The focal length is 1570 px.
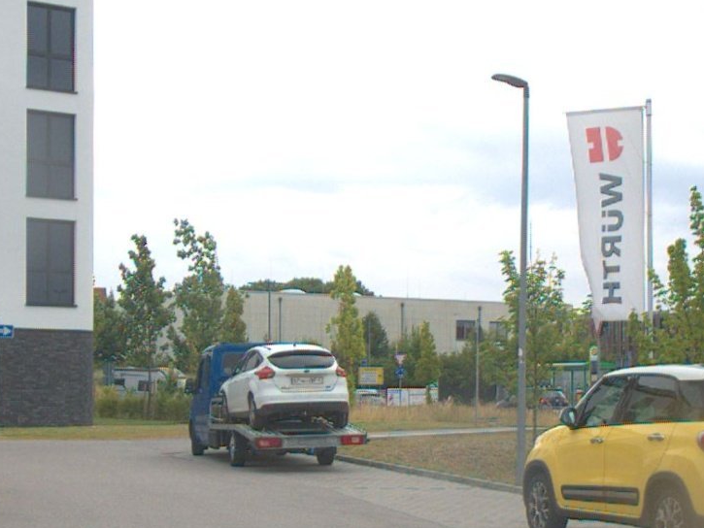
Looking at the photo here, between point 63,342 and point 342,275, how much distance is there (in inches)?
693

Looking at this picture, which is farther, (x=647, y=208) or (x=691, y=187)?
(x=647, y=208)

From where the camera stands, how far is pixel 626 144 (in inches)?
1202

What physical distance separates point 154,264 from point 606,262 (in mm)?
30902

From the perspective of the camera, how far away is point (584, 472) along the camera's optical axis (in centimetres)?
1511

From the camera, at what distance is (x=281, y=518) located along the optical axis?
17.0m

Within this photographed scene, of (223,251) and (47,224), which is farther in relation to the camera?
(223,251)

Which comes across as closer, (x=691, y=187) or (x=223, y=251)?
(x=691, y=187)

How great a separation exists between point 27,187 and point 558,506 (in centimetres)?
3475

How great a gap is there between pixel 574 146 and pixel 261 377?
7.80 metres

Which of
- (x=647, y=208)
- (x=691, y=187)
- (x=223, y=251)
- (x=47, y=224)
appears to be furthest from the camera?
(x=223, y=251)

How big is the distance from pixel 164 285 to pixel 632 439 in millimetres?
46273

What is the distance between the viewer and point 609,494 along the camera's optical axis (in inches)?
573

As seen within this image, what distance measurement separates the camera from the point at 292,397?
27524mm

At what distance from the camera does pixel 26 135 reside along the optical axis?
48.1 meters

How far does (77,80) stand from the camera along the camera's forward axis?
49295mm

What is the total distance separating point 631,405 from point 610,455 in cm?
53

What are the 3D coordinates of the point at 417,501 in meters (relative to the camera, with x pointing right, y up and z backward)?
(0.86, -2.96, -20.46)

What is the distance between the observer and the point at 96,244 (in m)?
49.5

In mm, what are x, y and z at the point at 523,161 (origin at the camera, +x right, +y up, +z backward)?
(2640, 1492, -24448)

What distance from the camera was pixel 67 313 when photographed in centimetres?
4852

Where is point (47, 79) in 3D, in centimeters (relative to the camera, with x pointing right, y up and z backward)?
(-948, 548, -4886)

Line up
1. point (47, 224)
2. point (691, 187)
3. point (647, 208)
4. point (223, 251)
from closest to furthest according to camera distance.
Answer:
point (691, 187) → point (647, 208) → point (47, 224) → point (223, 251)
